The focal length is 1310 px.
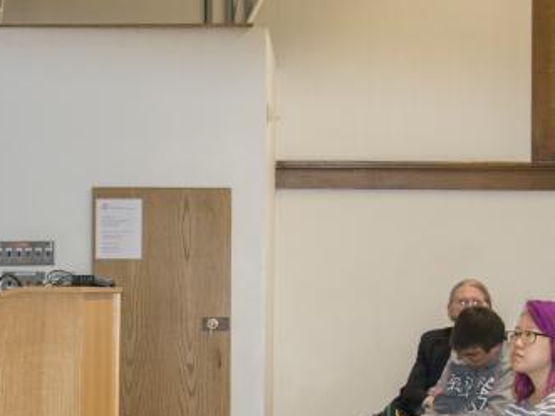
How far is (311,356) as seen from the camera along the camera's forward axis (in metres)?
7.43

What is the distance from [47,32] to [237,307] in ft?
5.27

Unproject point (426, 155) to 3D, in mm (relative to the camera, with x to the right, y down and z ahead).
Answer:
(844, -296, 7478)

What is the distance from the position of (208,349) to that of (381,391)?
59.1 inches

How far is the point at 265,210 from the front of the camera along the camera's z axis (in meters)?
6.32

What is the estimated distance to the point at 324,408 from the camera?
740cm

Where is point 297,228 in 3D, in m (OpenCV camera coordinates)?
(0.11, 0.12, 7.45)

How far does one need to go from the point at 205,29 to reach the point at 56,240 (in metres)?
1.24

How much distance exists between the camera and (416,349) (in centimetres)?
737

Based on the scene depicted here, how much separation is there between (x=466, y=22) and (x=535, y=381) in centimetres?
354

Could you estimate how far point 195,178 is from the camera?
6323 millimetres

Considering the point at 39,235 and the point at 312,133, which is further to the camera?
the point at 312,133

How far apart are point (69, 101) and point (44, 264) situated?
31.2 inches

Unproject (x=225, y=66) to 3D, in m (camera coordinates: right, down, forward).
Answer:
(-0.25, -0.68, 6.35)

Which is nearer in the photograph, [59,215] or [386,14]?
[59,215]

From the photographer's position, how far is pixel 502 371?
5.51 meters

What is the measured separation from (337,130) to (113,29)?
167 centimetres

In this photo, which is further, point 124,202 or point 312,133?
point 312,133

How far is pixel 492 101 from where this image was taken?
7.47m

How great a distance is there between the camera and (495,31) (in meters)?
7.50

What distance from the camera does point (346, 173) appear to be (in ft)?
24.4
